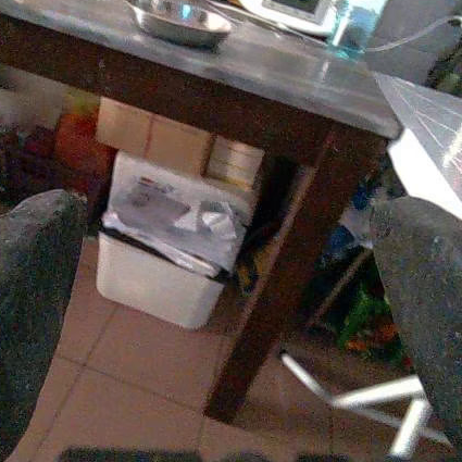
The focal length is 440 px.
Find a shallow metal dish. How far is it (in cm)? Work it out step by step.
Position in the image: (166, 26)
Opposite edges: (131, 8), (227, 35)
Apparent size = √((227 − 131)² + (35 − 8)²) = 100 px
True size ≈ 12.8 cm
Depth = focal length × true size ÷ apparent size = 440 × 12.8 ÷ 100 = 56.3 cm
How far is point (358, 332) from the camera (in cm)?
104.1
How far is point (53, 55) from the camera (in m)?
0.59
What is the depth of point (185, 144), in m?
1.10
